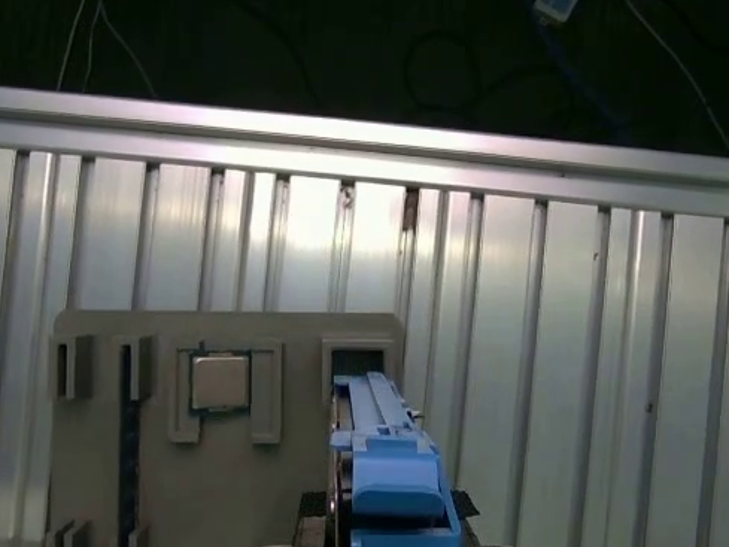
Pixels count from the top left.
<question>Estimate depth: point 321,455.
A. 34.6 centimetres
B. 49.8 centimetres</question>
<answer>A.</answer>
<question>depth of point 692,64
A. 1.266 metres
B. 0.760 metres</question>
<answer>A.</answer>
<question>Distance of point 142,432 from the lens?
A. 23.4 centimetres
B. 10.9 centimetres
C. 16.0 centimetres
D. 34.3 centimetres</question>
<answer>D.</answer>
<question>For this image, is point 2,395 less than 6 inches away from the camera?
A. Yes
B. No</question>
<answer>B.</answer>
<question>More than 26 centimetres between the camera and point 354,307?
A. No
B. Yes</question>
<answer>B.</answer>
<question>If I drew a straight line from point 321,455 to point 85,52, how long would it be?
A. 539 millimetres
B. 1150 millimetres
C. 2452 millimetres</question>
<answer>B.</answer>
